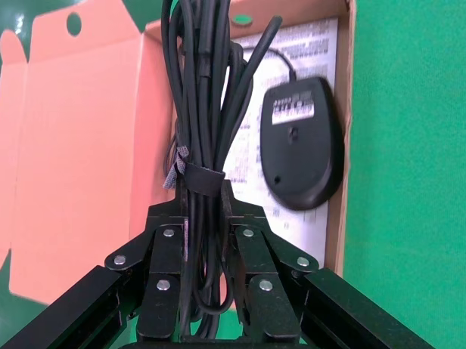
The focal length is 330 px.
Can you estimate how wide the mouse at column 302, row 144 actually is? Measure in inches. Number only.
2.2

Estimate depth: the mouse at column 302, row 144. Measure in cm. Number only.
22.6

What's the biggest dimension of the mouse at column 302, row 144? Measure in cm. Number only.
9.2

